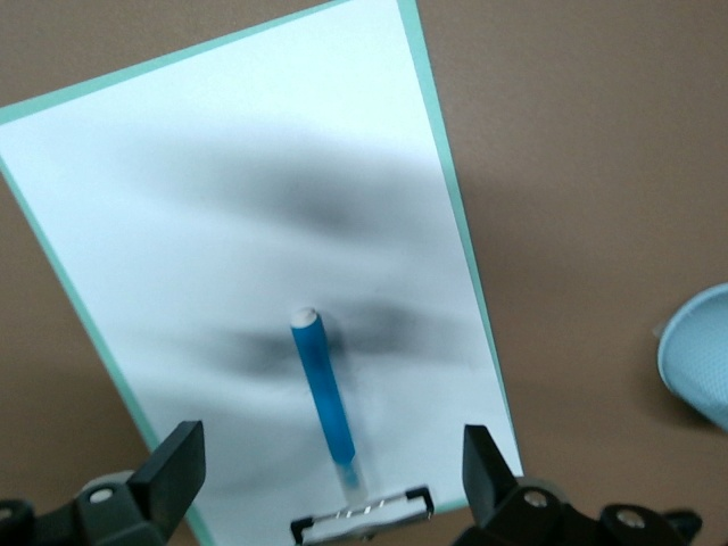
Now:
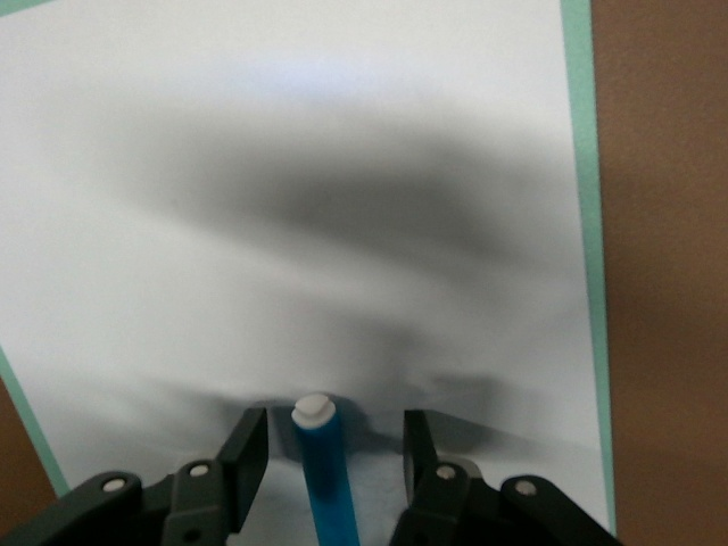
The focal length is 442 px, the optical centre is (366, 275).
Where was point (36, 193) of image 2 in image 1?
[109, 207]
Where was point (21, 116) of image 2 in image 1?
[97, 159]
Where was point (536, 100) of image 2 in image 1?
[408, 120]
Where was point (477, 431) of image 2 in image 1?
[406, 324]
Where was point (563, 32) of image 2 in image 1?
[417, 81]
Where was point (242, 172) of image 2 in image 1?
[242, 178]
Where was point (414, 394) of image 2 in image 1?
[364, 305]
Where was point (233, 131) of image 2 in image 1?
[234, 154]
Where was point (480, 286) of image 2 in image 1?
[394, 231]
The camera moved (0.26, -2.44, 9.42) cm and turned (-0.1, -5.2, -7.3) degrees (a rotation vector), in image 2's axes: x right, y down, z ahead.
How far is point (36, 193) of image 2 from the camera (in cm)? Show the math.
Same point in image 1: (109, 207)
Lens distortion: small
Corrected for the turn = (109, 207) rotated by (0.1, 5.2, 7.3) degrees = (170, 181)
Disparity in x = 170 − 36 = 134 px
Pixels from centre = 170 − 366 = -196 px
Depth = (focal length × move right − pixels from centre × move ahead) ÷ disparity = (442 × 0.26 − (-196) × 9.42) ÷ 134 = (114.92 − (-1846.32)) ÷ 134 = 1961.24 ÷ 134 = 14.6 cm
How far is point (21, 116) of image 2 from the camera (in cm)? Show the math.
Same point in image 1: (97, 159)
Lens distortion: small
Corrected for the turn = (97, 159) rotated by (0.1, 5.2, 7.3) degrees = (165, 134)
Disparity in x = 165 − 21 = 144 px
Pixels from centre = 165 − 366 = -201 px
Depth = (focal length × move right − pixels from centre × move ahead) ÷ disparity = (442 × 0.26 − (-201) × 9.42) ÷ 144 = (114.92 − (-1893.42)) ÷ 144 = 2008.34 ÷ 144 = 13.9 cm
